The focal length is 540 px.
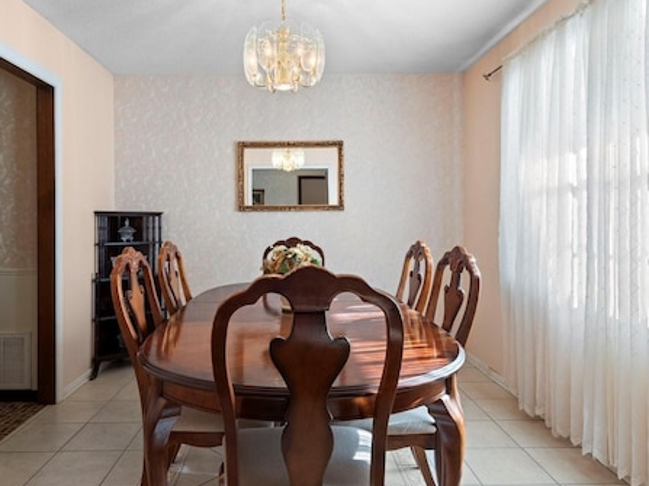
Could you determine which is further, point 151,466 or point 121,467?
point 121,467

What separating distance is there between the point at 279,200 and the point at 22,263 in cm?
216

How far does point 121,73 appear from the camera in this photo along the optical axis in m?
4.72

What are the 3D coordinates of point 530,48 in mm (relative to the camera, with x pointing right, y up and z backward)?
(1275, 1212, -3402)

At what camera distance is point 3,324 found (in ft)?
12.0

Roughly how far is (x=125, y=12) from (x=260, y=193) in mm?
1976

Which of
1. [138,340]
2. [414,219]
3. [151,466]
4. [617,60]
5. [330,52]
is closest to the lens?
[151,466]

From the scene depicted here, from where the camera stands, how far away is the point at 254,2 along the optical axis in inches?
126

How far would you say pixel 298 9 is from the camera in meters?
3.34

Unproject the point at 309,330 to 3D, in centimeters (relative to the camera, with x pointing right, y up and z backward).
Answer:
(-4, -21, -129)

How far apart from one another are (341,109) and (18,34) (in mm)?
2696

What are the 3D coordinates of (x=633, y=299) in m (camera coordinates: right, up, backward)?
(1.33, -0.24, -2.43)

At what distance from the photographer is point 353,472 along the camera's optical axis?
1.59 metres

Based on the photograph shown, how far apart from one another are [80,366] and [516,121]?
360 centimetres

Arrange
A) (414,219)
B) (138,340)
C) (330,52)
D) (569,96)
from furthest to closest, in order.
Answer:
(414,219)
(330,52)
(569,96)
(138,340)

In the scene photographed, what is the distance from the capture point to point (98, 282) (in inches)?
168

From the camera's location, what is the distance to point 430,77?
495cm

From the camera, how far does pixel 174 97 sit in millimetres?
4807

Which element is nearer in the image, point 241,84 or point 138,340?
point 138,340

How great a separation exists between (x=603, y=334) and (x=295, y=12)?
2.54 metres

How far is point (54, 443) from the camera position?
2.94m

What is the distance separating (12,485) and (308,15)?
3087 millimetres
